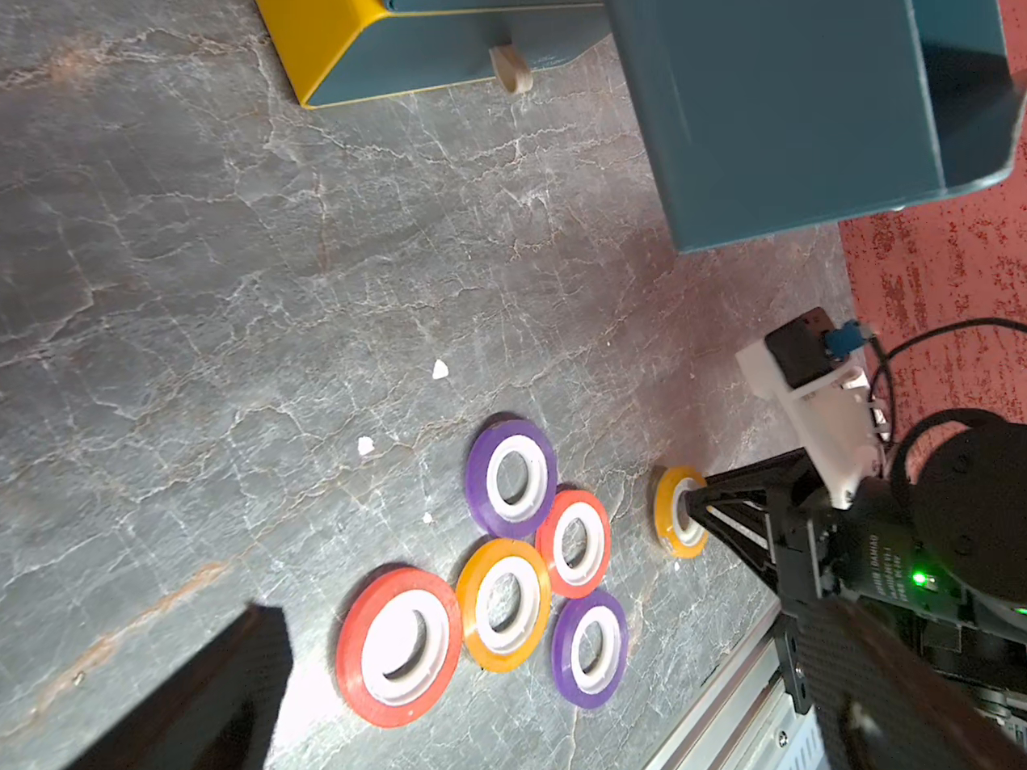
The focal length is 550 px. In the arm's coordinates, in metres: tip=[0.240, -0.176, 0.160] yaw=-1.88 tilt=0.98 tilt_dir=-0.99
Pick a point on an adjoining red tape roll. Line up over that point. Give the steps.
Adjoining red tape roll: pixel (394, 668)
Spot straight below the gripper: (271, 537)
Error right in the picture ≈ 0.054 m
Error up in the picture ≈ -0.053 m
Picture right, in the arm's axes = (cos(yaw), sin(yaw)) = (cos(-1.88), sin(-1.88)) = (-0.304, -0.953)
Picture up, in the arm's axes = (-sin(yaw), cos(yaw)) = (0.953, -0.304)
Move = error right × picture right + error up × picture up = 0.054 × (-0.304, -0.953) + (-0.053) × (0.953, -0.304) = (-0.067, -0.035) m
Target = tip + move = (0.240, -0.176) + (-0.067, -0.035) = (0.173, -0.211) m
Distance to move = √((-0.067)² + (-0.035)²) = 0.076 m
Already lined up (within 0.02 m)? 0.076 ≥ 0.02, so no
